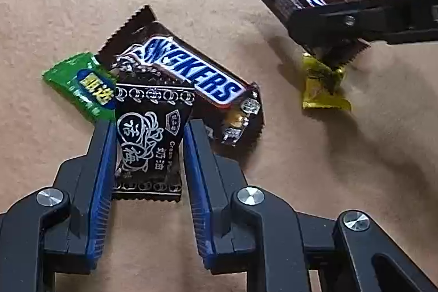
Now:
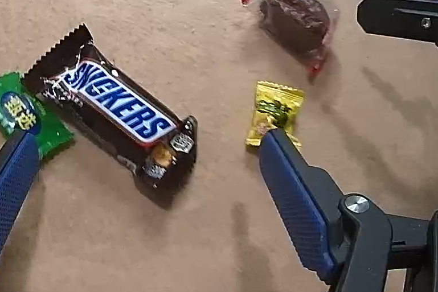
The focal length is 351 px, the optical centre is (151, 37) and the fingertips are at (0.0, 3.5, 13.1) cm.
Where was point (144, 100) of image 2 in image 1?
[215, 67]
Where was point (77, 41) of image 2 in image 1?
[143, 21]
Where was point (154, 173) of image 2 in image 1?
[231, 134]
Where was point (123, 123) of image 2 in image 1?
[200, 89]
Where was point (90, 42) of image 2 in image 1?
[155, 20]
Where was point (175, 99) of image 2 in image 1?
[237, 70]
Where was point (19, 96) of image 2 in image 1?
[94, 73]
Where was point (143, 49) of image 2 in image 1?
[200, 28]
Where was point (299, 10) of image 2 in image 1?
out of view
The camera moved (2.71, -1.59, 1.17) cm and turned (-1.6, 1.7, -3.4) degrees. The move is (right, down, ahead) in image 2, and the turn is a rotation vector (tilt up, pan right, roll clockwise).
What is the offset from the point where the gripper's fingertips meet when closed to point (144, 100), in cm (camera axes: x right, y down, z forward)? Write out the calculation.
In image 1: (215, 67)
Lens distortion: small
Corrected for the turn = (215, 67) rotated by (1.6, -1.7, 3.4) degrees = (203, 60)
Parallax in x = 203 − 144 = 59 px
Pixels from centre = 203 − 151 = 52 px
Depth = (focal length × move right − pixels from centre × move ahead) / parallax = (351 × 2.71 − 52 × 1.17) / 59 = (951.21 − 60.84) / 59 = 890.37 / 59 = 15.1 cm
Right of the camera = (x − centre x) × depth / focal length = (144 − 151) × 15.1 / 351 = -0.3 cm
Down from the camera = (y − centre y) × depth / focal length = (100 − 37) × 15.1 / 351 = 2.7 cm
Offset = (right, down, depth) − fingertips = (-0.3, 2.7, 15.1) − (0.0, 3.5, 13.1) = (-0.3, -0.8, 2.0) cm
Between the fingers? no
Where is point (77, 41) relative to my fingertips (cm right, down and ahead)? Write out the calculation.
In image 1: (143, 21)
Lens distortion: small
Corrected for the turn = (143, 21) rotated by (1.6, -1.7, 3.4) degrees = (134, 10)
Parallax in x = 134 − 77 = 57 px
Pixels from centre = 134 − 151 = -17 px
Depth = (focal length × move right − pixels from centre × move ahead) / parallax = (351 × 2.71 − (-17) × 1.17) / 57 = (951.21 − (-19.89)) / 57 = 971.1 / 57 = 17.0 cm
Right of the camera = (x − centre x) × depth / focal length = (77 − 151) × 17.0 / 351 = -3.6 cm
Down from the camera = (y − centre y) × depth / focal length = (41 − 37) × 17.0 / 351 = 0.2 cm
Offset = (right, down, depth) − fingertips = (-3.6, 0.2, 17.0) − (0.0, 3.5, 13.1) = (-3.6, -3.3, 3.9) cm
Between the fingers? no
